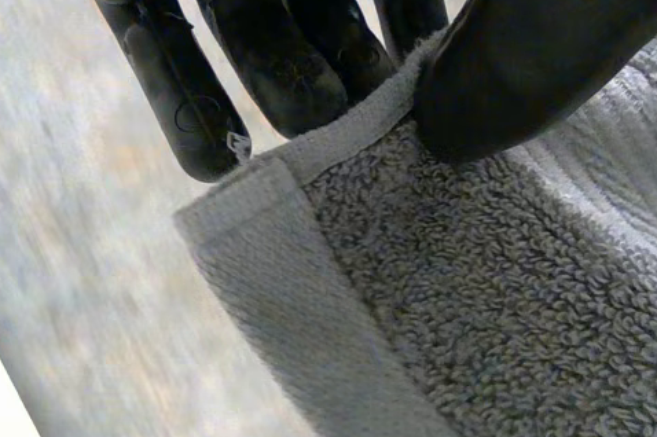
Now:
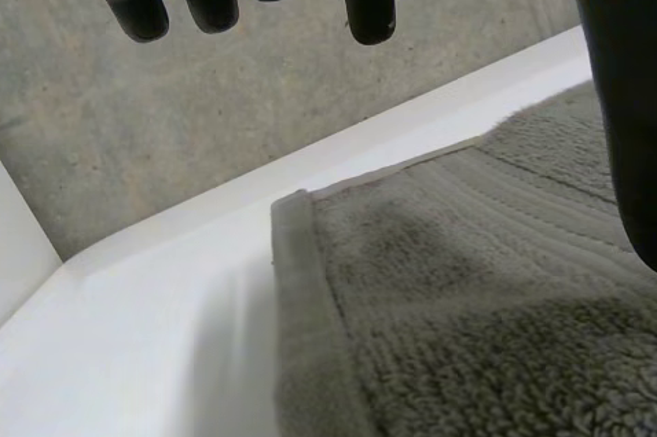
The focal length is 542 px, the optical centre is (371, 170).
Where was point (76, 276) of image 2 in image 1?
out of view
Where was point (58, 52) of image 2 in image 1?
[152, 408]
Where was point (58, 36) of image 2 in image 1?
[153, 392]
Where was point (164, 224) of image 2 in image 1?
out of view
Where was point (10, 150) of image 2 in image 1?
out of view
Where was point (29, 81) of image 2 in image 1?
out of view
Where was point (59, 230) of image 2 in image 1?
out of view
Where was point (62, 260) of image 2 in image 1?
out of view
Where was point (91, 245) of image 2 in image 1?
out of view
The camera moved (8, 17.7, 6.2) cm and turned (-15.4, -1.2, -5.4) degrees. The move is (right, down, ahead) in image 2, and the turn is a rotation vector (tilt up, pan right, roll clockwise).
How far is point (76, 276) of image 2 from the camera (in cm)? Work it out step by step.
In image 1: out of view, so can't triangulate
Depth by eye ≈ 43.7 cm
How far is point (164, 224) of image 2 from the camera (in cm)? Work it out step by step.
In image 1: out of view, so can't triangulate
Depth by eye ≈ 49.0 cm
